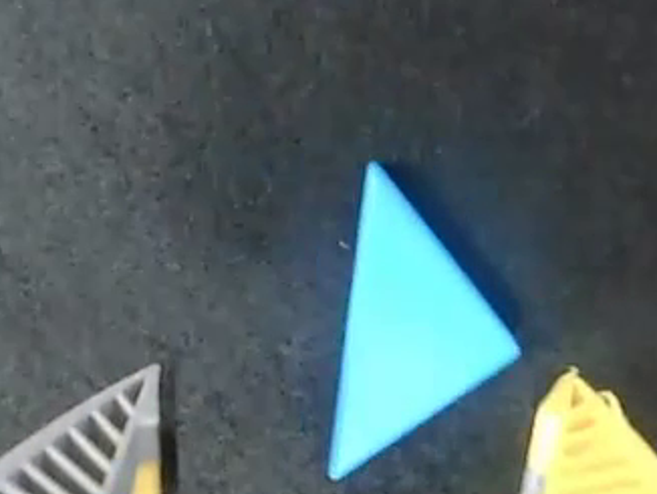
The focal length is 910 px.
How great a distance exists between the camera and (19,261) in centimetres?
15.4

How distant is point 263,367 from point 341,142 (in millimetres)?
39

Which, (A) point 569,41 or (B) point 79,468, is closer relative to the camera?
(B) point 79,468

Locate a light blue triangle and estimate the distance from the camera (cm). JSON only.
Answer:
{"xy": [408, 323], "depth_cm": 14.4}

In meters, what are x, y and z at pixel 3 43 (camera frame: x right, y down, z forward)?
(-0.054, -0.034, 0.147)

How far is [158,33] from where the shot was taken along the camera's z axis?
14.3cm

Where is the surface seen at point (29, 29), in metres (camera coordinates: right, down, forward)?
(-0.049, -0.036, 0.146)

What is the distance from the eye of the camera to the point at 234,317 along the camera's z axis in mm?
150

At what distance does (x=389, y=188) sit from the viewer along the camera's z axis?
5.59 inches

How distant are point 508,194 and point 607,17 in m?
0.03

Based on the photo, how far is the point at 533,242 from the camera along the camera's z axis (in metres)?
0.14

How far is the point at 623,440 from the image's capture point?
0.12 m

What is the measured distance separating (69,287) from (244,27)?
0.05 metres

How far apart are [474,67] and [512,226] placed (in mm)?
25

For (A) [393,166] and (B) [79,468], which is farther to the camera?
(A) [393,166]

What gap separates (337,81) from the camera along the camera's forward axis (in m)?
0.14

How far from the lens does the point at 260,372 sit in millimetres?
151
